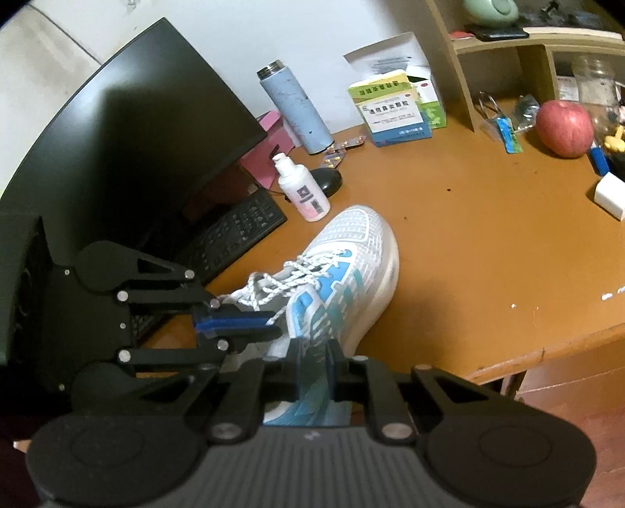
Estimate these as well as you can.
(1) closest to cam between the blue flask at [296, 110] and the orange desk at [488, 242]?
Solution: The nearer one is the orange desk.
(2) Given 0.6 metres, is the mouse at [328, 181] nearer the camera than that?
Solution: Yes.
(3) Compute the depth of the black monitor at [128, 156] in camera coordinates. Answer in meters.
Solution: That's 0.395 metres.
(4) From where the camera stands, is the white bottle at [302, 192] or the spot at pixel [240, 79] closer?
Solution: Should be the white bottle at [302, 192].
(5) Which of these two is further from the camera: the medicine box at [395, 113], the spot at pixel [206, 241]?
Solution: My answer is the spot at pixel [206, 241].
(6) Compute the depth of the spot at pixel [186, 216] in camera coordinates. Answer in meters.
Solution: Roughly 0.647 metres.
